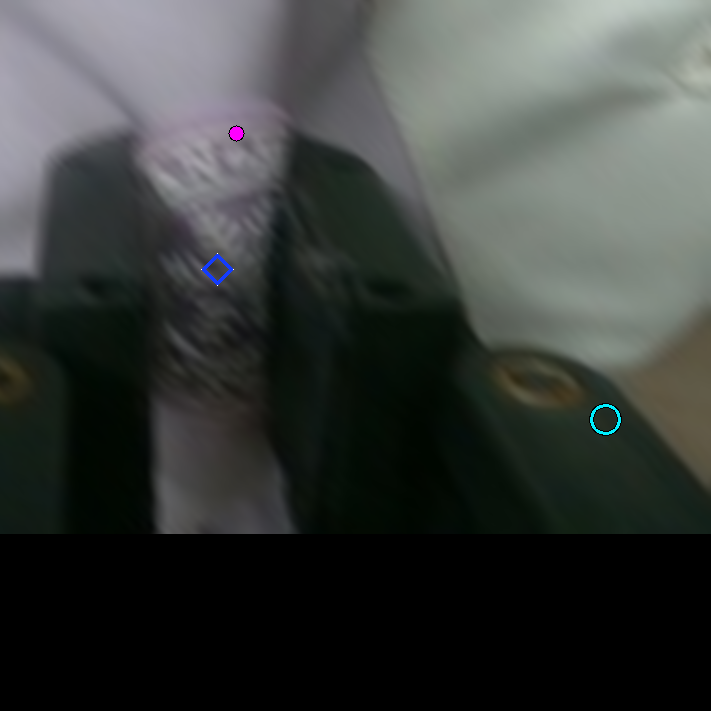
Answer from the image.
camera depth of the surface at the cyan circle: 7.4 cm
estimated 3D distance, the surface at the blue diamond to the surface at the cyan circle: 3.7 cm
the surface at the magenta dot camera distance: 9.9 cm
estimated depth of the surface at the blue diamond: 9.6 cm
